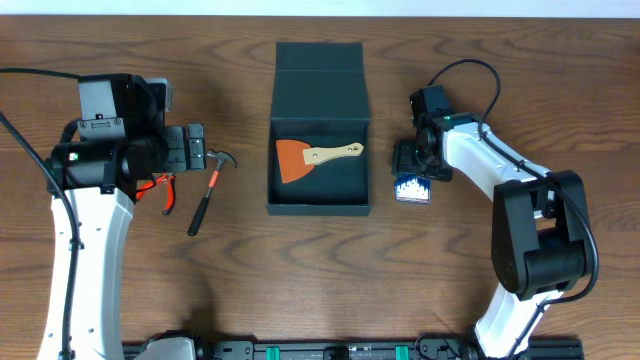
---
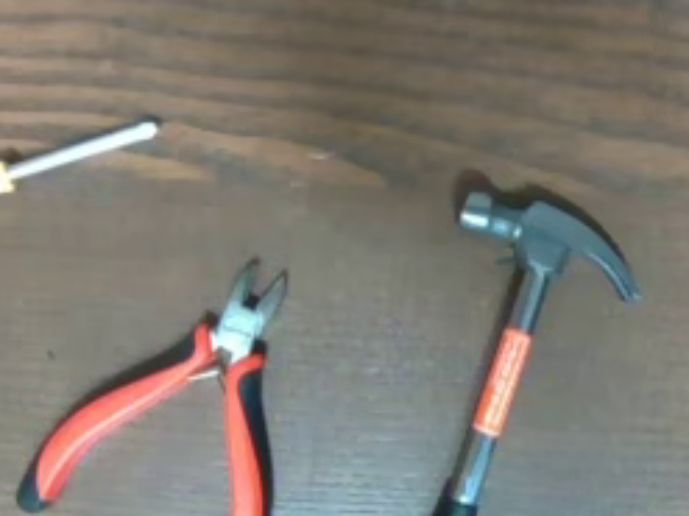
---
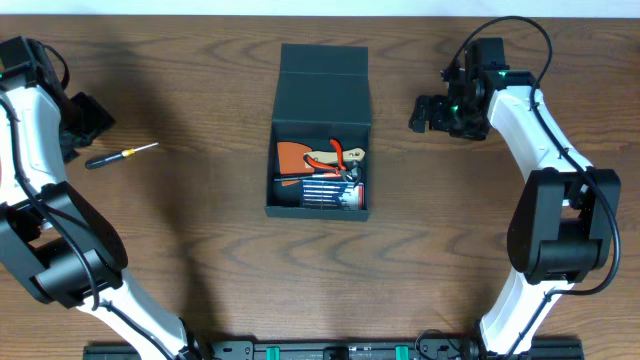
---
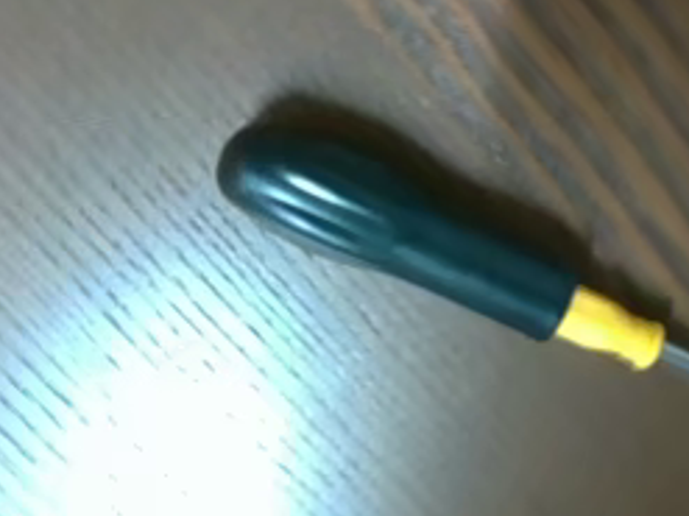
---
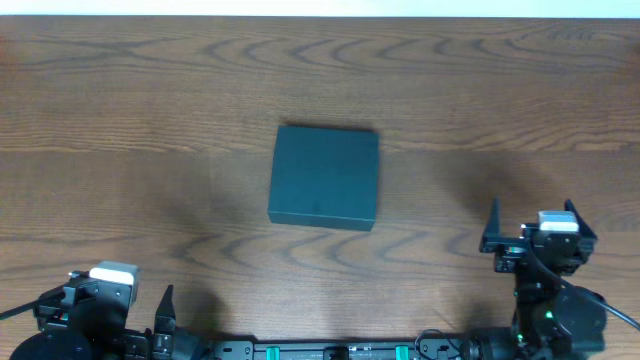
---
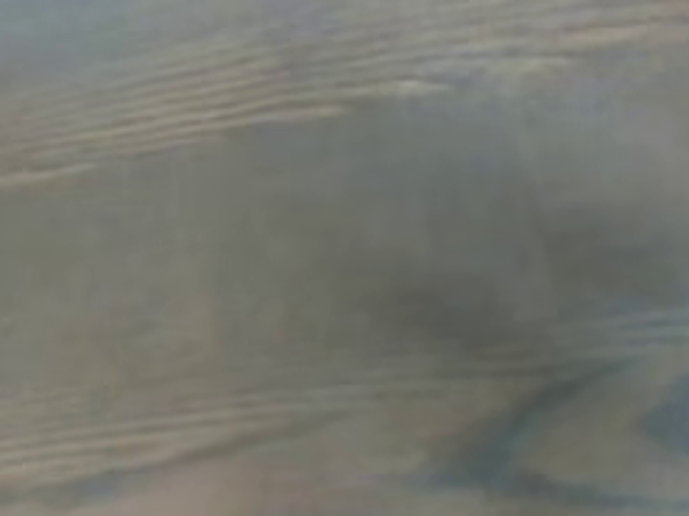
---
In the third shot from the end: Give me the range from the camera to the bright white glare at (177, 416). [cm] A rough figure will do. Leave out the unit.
22
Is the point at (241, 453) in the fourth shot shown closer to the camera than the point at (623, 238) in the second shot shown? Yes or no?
Yes
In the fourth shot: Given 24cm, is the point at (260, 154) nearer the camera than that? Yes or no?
Yes
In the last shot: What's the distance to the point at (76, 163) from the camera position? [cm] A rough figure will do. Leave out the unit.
58
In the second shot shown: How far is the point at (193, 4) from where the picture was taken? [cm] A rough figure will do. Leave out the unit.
33
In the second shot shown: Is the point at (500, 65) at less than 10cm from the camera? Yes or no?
No
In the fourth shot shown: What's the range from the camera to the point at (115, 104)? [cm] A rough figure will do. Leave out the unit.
20
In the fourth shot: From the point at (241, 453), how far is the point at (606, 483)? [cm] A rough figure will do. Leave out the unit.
9
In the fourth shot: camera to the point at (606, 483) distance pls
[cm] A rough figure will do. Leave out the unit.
21
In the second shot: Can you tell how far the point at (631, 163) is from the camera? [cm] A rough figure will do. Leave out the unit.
31
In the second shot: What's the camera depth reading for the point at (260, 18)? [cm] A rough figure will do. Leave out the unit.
33
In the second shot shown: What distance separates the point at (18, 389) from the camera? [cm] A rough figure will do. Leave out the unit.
32
